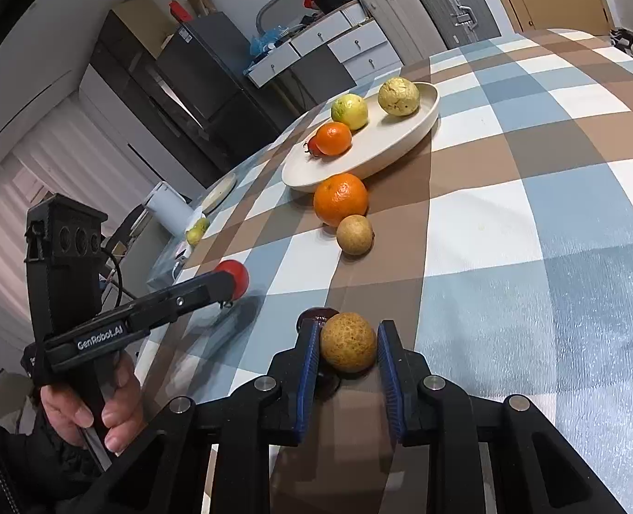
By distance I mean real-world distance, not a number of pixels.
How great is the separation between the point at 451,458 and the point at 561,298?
0.293 ft

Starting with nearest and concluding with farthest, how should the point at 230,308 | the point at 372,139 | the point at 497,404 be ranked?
the point at 497,404 → the point at 230,308 → the point at 372,139

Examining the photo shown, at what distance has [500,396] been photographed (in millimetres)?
83

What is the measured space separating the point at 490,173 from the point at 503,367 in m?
0.128

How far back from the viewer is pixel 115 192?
268.8cm

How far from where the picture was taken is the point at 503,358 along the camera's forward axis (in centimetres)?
9.1

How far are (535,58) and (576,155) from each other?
241 mm

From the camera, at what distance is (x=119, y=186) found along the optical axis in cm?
273.8

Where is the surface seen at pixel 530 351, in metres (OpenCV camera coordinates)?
(0.084, 0.038, 0.084)

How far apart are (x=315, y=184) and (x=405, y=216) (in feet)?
0.295

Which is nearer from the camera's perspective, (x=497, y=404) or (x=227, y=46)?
(x=497, y=404)

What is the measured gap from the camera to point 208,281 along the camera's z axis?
17.6cm

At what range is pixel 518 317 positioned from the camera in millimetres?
97

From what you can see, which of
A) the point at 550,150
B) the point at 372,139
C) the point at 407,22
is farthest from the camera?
the point at 407,22

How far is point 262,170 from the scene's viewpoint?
0.502m

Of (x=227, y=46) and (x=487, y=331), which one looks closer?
(x=487, y=331)

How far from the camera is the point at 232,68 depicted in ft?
5.554

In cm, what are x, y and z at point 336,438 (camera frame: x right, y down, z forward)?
(0.7, 8.6, 11.5)

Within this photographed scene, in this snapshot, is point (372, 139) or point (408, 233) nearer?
point (408, 233)

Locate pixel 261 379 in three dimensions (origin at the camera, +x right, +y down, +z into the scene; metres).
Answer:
(-0.018, 0.037, 0.081)

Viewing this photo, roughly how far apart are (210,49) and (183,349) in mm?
2163

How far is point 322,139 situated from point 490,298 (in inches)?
9.74

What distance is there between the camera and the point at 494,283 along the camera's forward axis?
114 millimetres
